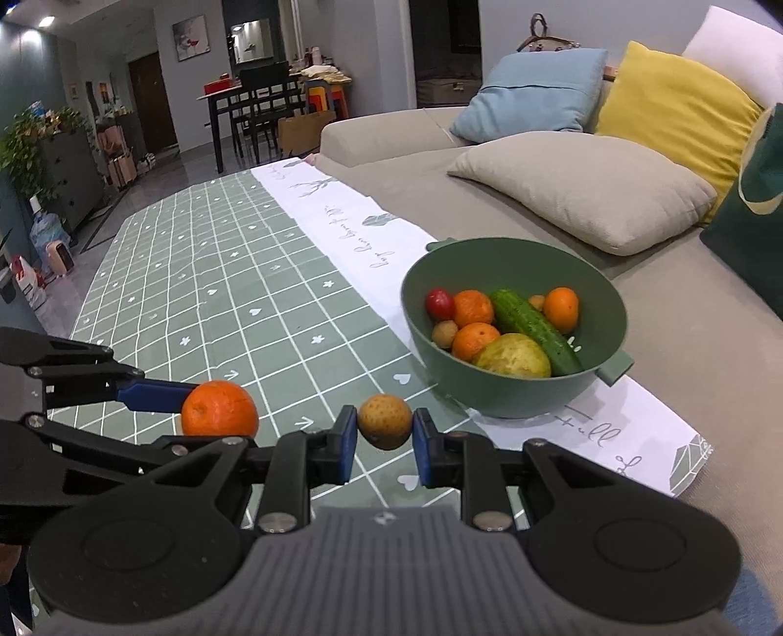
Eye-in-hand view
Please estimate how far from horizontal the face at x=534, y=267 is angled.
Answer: 65 deg
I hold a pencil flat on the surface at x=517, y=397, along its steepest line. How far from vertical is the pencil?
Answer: 11 deg
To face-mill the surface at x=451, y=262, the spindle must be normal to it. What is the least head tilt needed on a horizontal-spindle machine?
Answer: 22 deg
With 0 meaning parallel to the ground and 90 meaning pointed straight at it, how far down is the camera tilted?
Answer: 39 deg
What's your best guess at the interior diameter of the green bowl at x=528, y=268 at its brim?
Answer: 7.3 inches
